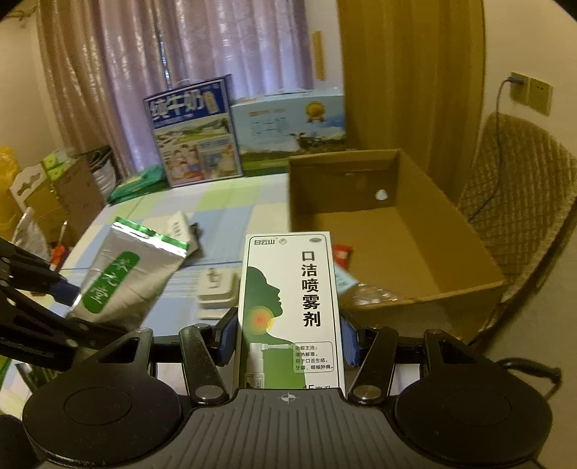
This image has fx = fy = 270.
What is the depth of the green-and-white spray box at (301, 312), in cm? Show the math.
True size ≈ 5.1 cm
Endpoints: (238, 315), (338, 311)
Apparent size = √((338 − 238)² + (315 − 311)²) = 100 px
Depth = focal length × true size / apparent size = 270 × 5.1 / 100 = 13.8 cm
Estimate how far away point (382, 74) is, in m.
0.623
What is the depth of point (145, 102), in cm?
54.7
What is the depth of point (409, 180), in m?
0.430
